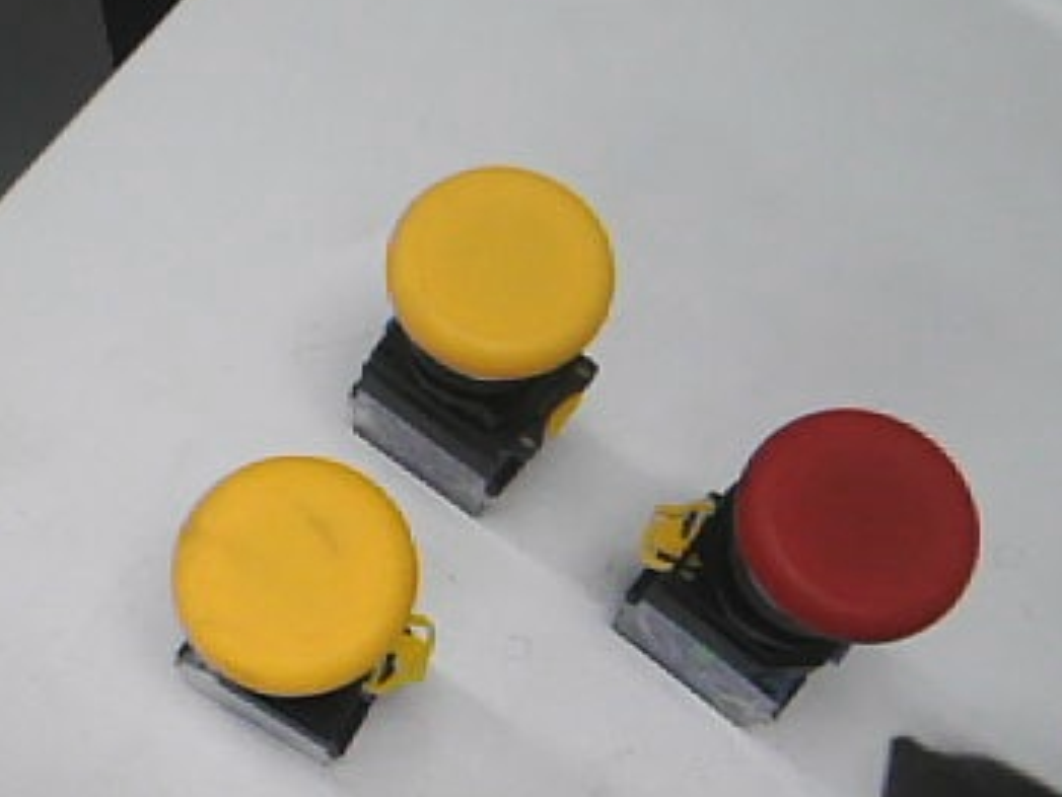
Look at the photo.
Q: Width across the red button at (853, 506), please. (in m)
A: 0.038 m
